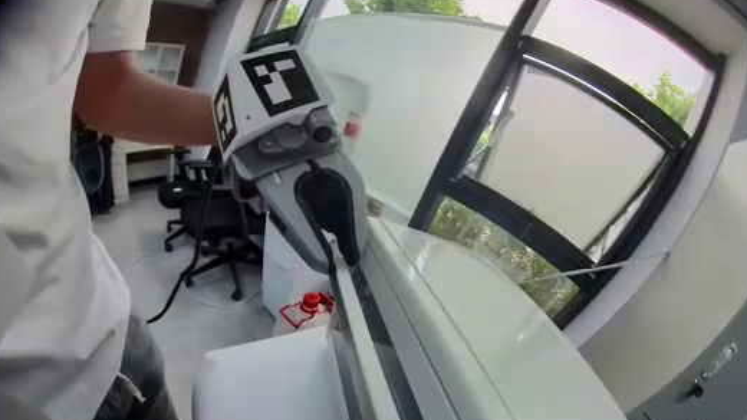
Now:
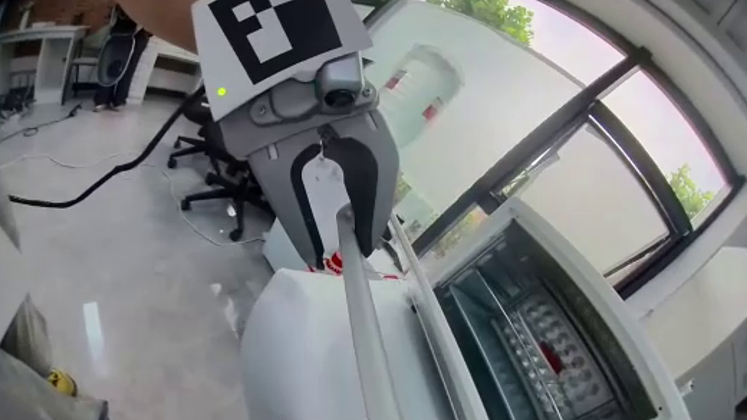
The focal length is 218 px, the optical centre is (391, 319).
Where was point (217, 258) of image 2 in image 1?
[226, 321]
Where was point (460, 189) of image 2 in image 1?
[421, 186]
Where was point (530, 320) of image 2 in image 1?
hidden
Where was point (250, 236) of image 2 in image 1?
[250, 292]
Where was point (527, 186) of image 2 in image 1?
[493, 155]
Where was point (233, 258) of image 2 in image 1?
[239, 316]
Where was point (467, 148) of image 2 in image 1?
[416, 142]
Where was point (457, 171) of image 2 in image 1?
[415, 168]
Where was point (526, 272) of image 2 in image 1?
hidden
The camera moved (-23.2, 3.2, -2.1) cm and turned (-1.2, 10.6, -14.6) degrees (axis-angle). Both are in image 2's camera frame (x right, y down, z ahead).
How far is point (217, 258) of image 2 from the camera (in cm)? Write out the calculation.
Same point in image 1: (226, 321)
Lens distortion: too large to triangulate
Depth by eye ≈ 90.3 cm
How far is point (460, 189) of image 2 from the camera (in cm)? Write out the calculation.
Same point in image 1: (421, 186)
Lens distortion: too large to triangulate
Depth by eye ≈ 109.8 cm
